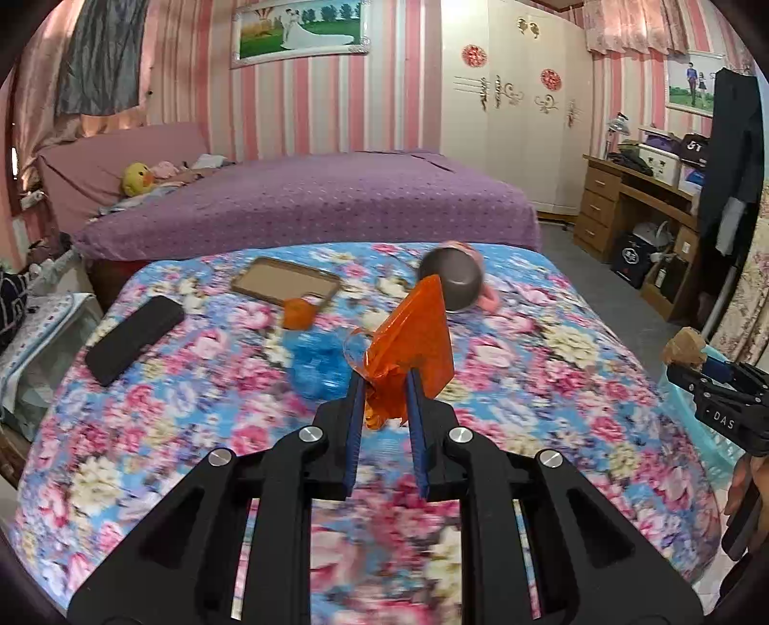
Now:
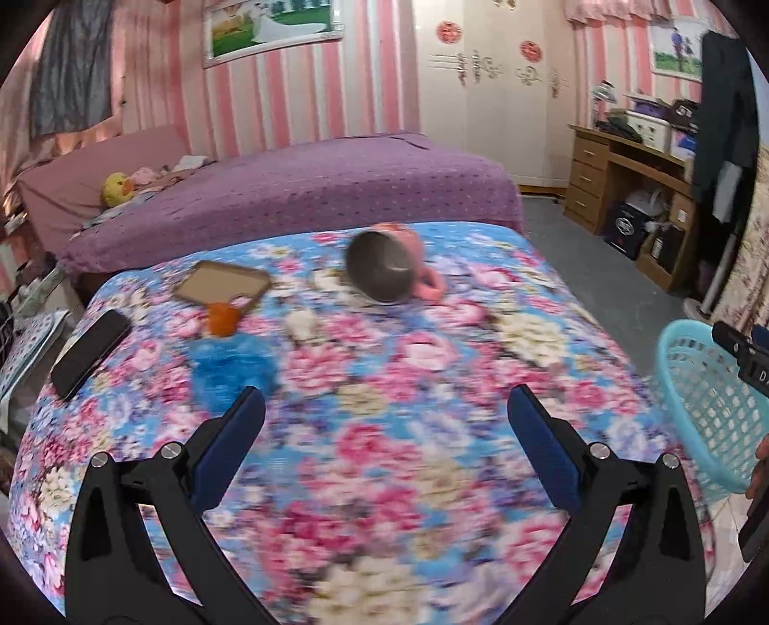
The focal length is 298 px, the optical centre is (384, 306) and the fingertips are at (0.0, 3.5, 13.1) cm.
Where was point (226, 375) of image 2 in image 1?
[336, 363]
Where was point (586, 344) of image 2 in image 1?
[612, 352]
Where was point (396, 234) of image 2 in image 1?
[469, 252]
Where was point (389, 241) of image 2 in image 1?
[460, 258]
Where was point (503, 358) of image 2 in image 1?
[552, 359]
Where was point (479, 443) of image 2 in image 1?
[543, 423]
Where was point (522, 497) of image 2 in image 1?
[579, 461]
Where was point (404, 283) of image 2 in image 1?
[470, 295]
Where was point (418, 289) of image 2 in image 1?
[480, 301]
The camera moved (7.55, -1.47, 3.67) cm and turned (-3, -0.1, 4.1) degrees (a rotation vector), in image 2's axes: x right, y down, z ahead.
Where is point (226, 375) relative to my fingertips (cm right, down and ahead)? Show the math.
Same point in image 1: (336, 363)
Lens distortion: too large to triangulate
Estimated depth ≈ 18.1 cm
Right of the camera ≈ -10.9 cm
Down from the camera ≈ 4.8 cm
Offset = (right, down, depth) - fingertips = (-10.9, 4.8, 18.1) - (0.0, 3.5, 13.1) = (-10.9, 1.3, 5.0) cm
Between the fingers? no
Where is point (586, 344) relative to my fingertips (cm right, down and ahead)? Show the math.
Same point in image 1: (612, 352)
Lens distortion: too large to triangulate
Estimated depth ≈ 22.3 cm
Right of the camera ≈ 18.4 cm
Down from the camera ≈ 3.5 cm
Offset = (right, down, depth) - fingertips = (18.4, 3.5, 22.3) - (0.0, 3.5, 13.1) = (18.4, 0.0, 9.2) cm
Between the fingers? no
